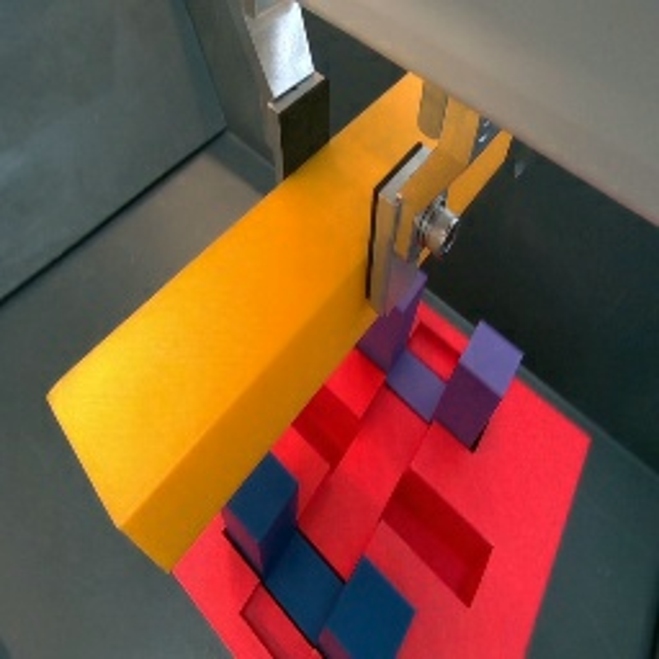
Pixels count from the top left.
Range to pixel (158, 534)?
9.6 centimeters
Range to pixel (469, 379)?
24.3 centimeters
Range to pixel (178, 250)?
40.8 centimeters
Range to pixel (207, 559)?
23.4 centimeters
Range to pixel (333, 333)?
12.7 centimeters
